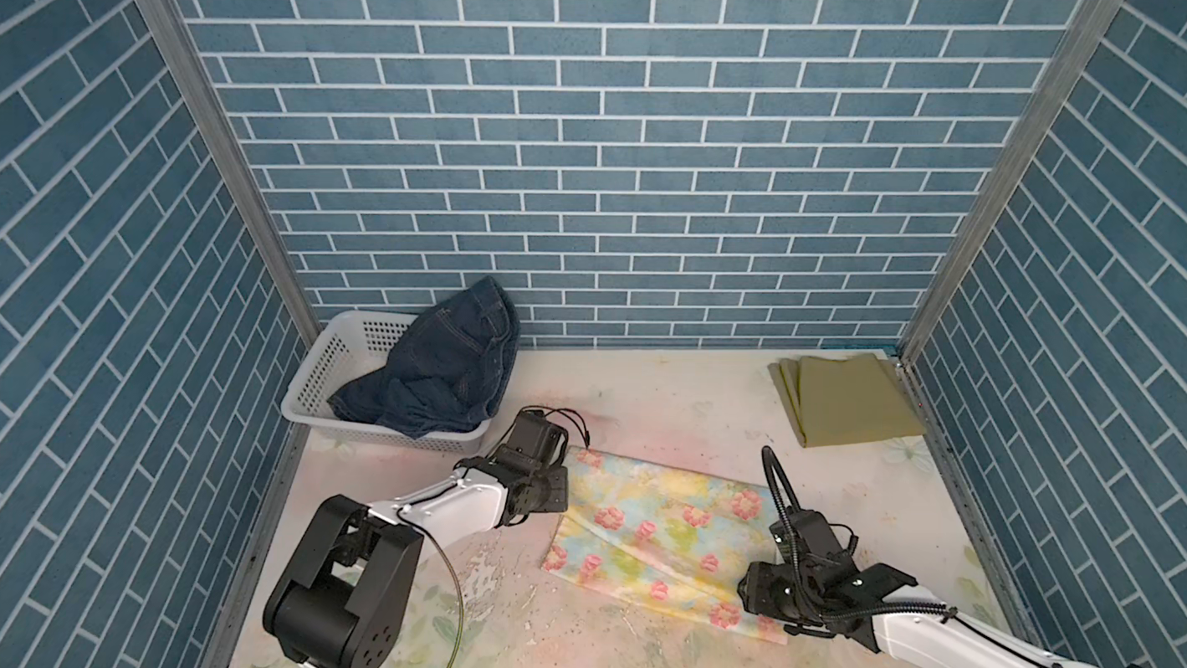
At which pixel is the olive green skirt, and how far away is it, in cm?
(862, 398), 113.2 cm
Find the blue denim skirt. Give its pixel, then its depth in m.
(454, 363), 1.165 m
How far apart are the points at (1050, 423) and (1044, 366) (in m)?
0.086
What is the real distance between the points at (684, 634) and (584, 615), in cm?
14.6
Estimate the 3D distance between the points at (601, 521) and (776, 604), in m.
0.297
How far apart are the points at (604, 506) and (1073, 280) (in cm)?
74.7
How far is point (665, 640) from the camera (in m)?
0.874
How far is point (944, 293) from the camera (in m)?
1.147
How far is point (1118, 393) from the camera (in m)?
0.784
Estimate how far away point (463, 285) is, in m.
1.162
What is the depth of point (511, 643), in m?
0.871
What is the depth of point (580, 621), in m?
0.891
